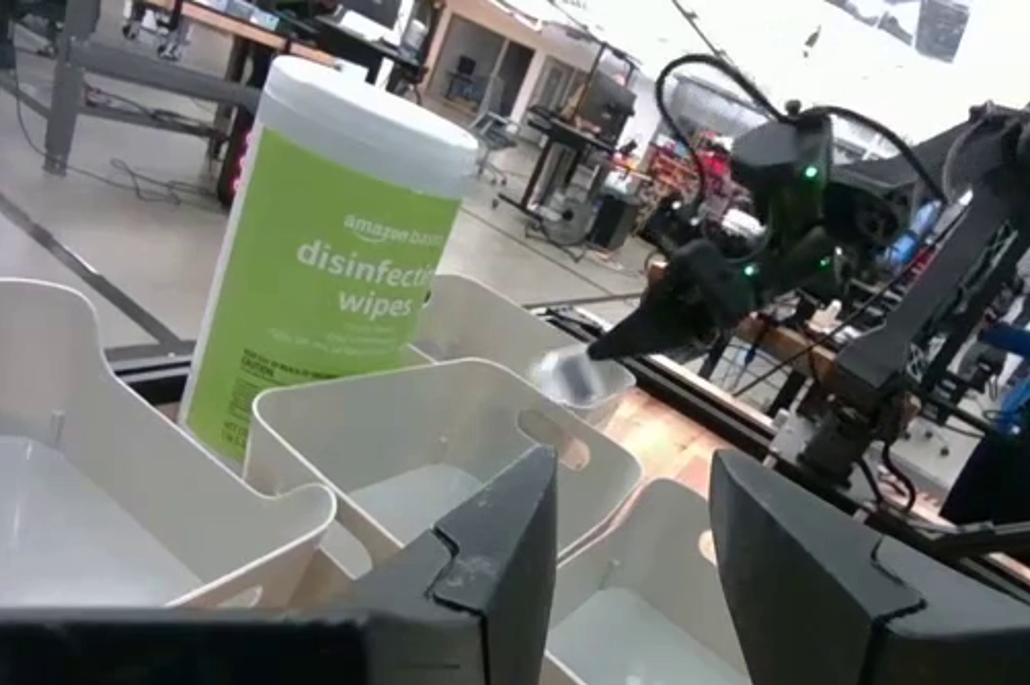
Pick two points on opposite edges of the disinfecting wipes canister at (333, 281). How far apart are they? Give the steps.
Physical size ≈ 9.8 cm
Edge pixels: (225, 245), (419, 310)
Size in pixels = √((419 - 225)² + (310 - 245)²) = 205 px
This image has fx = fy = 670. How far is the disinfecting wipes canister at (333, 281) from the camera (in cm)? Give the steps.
Depth = focal length × physical size / size in pixels = 670 × 9.8 / 205 = 32.0 cm
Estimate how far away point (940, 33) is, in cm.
427.5
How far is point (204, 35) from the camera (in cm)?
343.9
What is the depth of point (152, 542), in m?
0.295
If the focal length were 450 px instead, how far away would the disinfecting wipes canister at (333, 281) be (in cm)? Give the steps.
Depth = focal length × physical size / size in pixels = 450 × 9.8 / 205 = 21.5 cm
